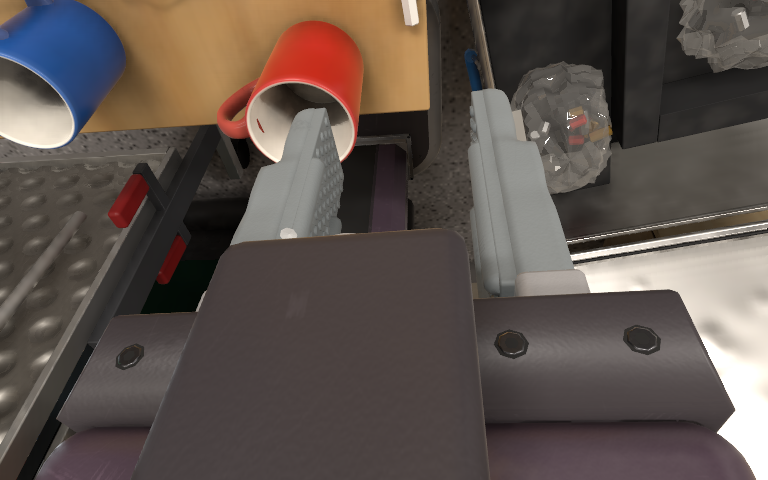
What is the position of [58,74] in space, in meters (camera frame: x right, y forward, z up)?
(-0.224, 0.323, 0.114)

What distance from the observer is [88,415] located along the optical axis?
71 mm

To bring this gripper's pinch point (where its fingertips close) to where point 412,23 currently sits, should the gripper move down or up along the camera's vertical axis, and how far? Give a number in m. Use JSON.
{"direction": "up", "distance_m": 0.132}

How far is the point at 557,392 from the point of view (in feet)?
0.204

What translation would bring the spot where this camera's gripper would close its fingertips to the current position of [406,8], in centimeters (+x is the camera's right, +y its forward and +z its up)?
(1.1, 19.8, 14.0)

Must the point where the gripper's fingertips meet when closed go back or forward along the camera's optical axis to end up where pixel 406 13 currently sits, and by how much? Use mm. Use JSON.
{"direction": "forward", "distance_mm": 201}

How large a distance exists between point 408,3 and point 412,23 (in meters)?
0.015

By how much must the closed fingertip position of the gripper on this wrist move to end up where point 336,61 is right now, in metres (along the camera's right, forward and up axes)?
(-0.040, 0.184, 0.095)

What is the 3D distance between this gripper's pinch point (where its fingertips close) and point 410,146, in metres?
0.907

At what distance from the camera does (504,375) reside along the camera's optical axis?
0.065 m

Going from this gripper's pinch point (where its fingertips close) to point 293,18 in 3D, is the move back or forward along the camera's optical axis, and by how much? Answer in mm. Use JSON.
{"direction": "forward", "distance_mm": 218}

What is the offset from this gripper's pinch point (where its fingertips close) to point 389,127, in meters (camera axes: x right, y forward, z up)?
(0.006, 0.863, 0.210)

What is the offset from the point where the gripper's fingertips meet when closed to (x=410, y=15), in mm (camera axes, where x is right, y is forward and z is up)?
(14, 200, 136)

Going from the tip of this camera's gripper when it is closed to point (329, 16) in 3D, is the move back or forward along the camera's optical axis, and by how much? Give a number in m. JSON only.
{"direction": "forward", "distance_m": 0.216}

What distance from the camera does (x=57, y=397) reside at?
0.695 meters

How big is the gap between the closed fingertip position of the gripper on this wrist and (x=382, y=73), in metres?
0.272

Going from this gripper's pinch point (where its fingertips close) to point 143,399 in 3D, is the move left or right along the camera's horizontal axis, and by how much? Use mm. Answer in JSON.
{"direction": "left", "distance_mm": 42}

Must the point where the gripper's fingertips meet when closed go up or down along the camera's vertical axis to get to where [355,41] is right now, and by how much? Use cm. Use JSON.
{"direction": "up", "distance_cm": 12.8}
